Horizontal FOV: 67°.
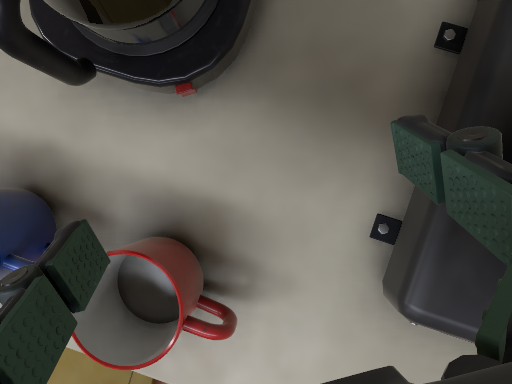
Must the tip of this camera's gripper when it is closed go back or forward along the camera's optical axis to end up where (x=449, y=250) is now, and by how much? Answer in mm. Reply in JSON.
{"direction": "forward", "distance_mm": 89}

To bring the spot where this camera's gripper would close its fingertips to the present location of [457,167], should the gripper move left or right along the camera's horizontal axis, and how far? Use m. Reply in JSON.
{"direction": "right", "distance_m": 0.066}

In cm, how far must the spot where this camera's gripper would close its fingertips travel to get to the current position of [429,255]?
16.1

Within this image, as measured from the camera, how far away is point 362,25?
32.7cm

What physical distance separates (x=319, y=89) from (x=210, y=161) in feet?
0.370

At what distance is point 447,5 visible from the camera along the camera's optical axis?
32.2 cm

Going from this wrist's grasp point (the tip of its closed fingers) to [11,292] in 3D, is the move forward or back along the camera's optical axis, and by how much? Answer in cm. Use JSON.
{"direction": "back", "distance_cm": 3.9}

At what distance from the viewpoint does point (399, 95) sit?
0.327 metres

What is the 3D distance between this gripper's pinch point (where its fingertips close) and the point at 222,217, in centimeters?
17.3

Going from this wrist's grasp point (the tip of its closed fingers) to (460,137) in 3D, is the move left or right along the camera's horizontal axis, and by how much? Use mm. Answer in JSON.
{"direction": "right", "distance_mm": 72}

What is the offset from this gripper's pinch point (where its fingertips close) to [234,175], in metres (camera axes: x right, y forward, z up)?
(-0.013, 0.168, 0.016)

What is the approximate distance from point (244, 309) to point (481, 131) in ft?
0.864

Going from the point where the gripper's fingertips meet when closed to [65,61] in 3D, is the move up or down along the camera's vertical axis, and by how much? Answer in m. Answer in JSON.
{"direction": "up", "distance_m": 0.082}

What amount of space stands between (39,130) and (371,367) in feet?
1.190

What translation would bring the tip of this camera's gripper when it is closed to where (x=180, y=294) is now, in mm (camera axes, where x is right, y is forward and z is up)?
(-45, 93, -68)

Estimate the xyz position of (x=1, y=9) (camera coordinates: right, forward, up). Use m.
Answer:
(-0.120, 0.182, 0.086)

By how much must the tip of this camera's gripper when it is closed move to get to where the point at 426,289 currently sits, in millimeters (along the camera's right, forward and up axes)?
(122, 92, -65)

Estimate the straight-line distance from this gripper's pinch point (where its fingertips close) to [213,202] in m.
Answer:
0.173

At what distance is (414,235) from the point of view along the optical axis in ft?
0.920

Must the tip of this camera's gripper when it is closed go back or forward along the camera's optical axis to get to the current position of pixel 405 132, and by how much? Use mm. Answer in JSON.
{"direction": "back", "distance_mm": 22}
